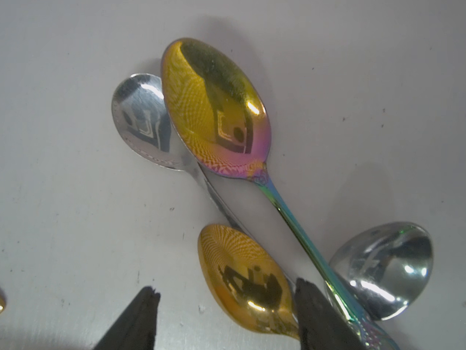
To grasp the gold spoon at pixel (246, 280), the jaws have to slide right.
